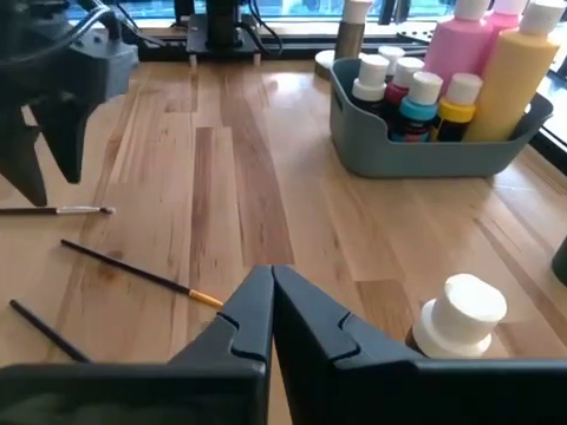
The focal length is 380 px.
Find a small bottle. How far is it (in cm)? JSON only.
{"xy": [417, 110], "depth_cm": 36.6}
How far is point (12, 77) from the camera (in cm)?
23.7
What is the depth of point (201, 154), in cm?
43.9
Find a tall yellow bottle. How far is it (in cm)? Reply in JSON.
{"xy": [525, 51], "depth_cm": 32.8}
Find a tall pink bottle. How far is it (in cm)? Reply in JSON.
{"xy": [462, 33], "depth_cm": 35.3}
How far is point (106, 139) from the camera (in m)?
0.459
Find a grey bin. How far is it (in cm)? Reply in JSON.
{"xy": [376, 157], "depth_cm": 38.0}
